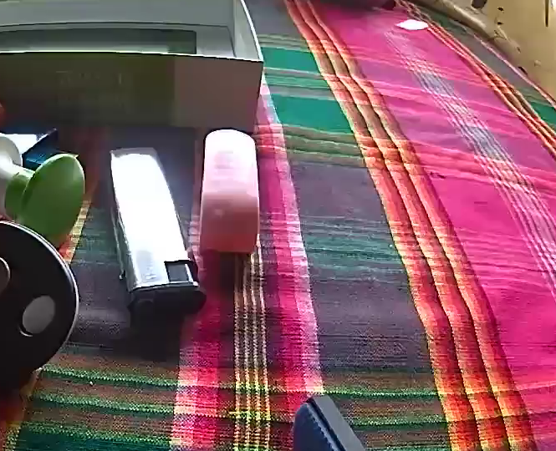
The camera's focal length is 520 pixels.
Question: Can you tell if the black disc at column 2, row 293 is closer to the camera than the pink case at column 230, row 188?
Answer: yes

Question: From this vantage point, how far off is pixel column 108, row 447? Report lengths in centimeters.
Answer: The camera is 11 cm from pixel column 108, row 447.

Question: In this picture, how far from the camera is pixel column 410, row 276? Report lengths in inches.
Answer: 7 in from the camera.

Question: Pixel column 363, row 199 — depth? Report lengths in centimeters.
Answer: Approximately 21 cm.

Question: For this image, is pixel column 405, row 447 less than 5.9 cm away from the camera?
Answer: no

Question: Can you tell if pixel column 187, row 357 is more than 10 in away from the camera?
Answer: no

